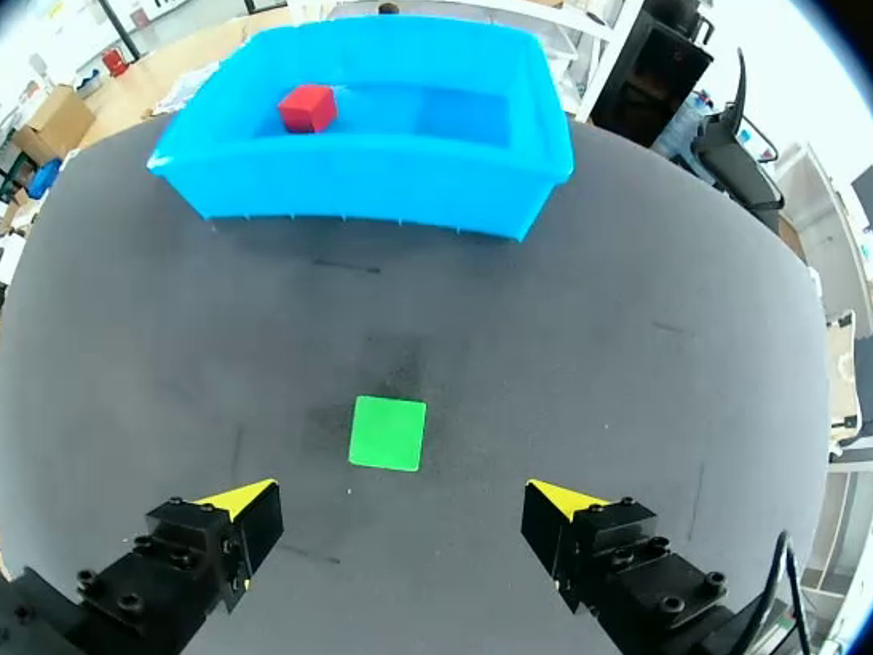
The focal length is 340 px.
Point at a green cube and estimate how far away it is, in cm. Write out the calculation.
Location: (388, 432)
Opposite edges: (352, 429), (423, 438)
Size in pixels = sqrt((423 - 352)^2 + (438 - 429)^2) = 72 px
True size ≈ 2.9 cm
Distance from the camera = focal length * true size / size in pixels = 340 * 2.9 / 72 = 13.7 cm
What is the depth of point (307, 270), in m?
0.18
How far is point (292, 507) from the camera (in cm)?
15.6
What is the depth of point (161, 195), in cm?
19.0
